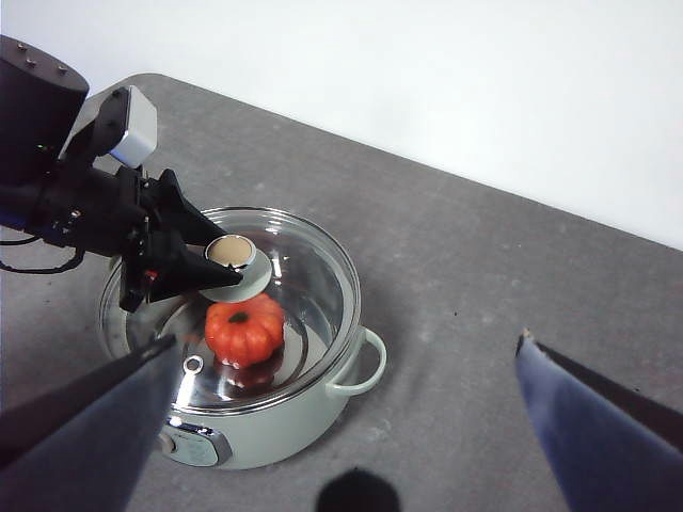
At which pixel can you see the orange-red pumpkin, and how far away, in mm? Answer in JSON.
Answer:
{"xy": [243, 329], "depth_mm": 470}

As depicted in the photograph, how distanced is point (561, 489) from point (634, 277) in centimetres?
69.3

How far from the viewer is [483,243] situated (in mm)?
730

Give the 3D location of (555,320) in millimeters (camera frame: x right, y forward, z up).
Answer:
(272, 640, -88)

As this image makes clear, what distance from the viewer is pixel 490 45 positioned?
2.239ft

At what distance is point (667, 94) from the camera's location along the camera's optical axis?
61.8cm

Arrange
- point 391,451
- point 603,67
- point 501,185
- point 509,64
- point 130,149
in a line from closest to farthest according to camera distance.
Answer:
point 130,149 < point 391,451 < point 603,67 < point 509,64 < point 501,185

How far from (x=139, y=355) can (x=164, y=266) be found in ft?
0.911

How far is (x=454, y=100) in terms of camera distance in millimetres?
764

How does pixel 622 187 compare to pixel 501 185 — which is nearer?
pixel 622 187

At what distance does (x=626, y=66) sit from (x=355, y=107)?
0.418m

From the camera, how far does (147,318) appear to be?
502mm

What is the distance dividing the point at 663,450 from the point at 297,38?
2.795 ft

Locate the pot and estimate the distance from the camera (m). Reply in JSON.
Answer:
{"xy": [276, 428], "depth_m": 0.417}

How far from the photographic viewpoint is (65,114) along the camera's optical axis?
30.4 centimetres

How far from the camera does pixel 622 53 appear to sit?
24.11 inches

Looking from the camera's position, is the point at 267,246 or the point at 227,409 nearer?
the point at 227,409

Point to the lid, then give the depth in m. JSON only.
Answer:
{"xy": [310, 276], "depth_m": 0.542}

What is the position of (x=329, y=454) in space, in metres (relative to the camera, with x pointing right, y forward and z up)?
(-0.022, 0.500, -0.208)

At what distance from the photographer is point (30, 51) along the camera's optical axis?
29.6 cm
